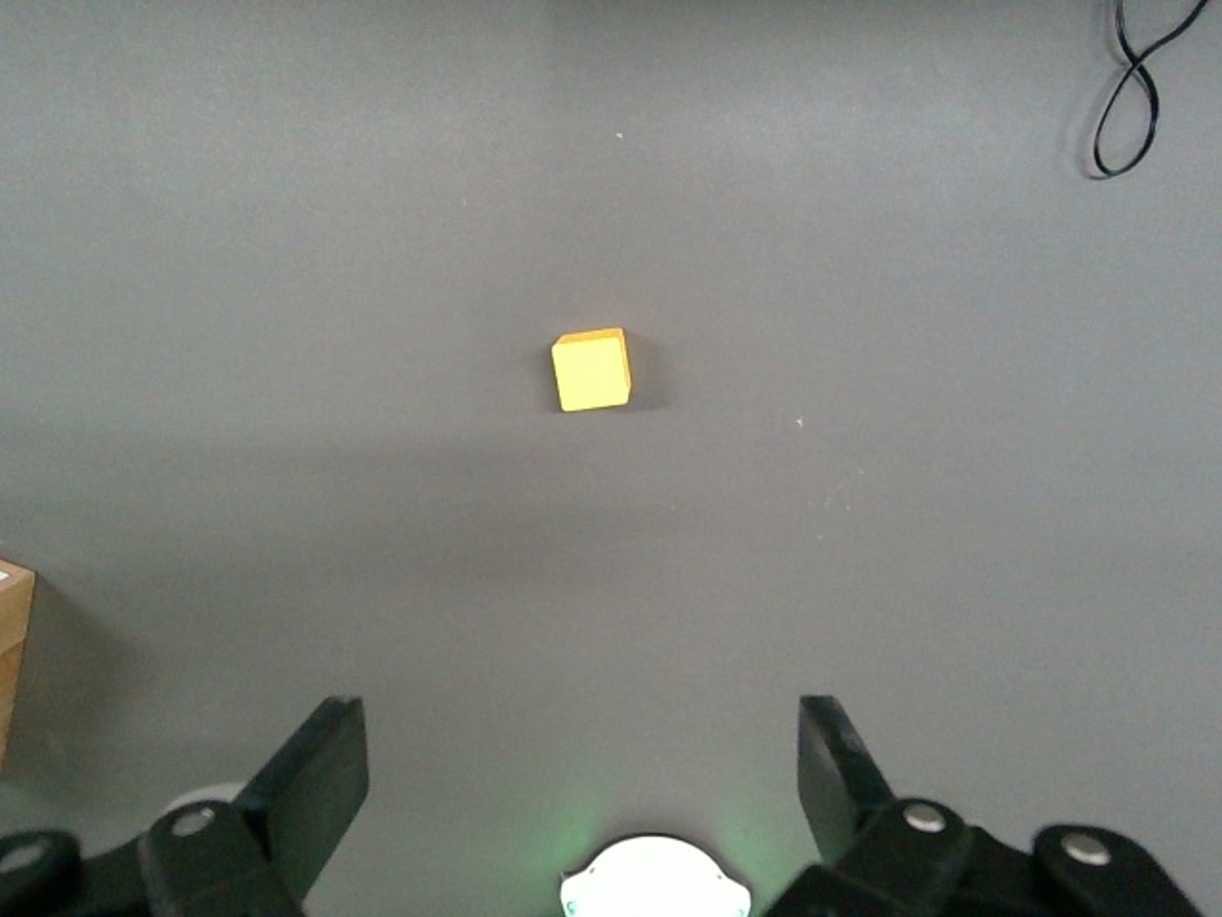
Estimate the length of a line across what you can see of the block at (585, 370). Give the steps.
Real size ≈ 5.1 cm
Opposite edges: (557, 375), (627, 365)
Size in pixels = √((627 − 557)² + (375 − 365)²) = 71 px
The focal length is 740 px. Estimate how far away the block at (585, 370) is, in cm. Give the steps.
Depth = focal length × real size / size in pixels = 740 × 5.1 / 71 = 53.2 cm
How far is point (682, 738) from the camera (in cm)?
68.8
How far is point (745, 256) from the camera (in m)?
0.56
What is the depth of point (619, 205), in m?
0.55
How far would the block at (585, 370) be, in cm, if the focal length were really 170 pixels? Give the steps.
Depth = focal length × real size / size in pixels = 170 × 5.1 / 71 = 12.2 cm
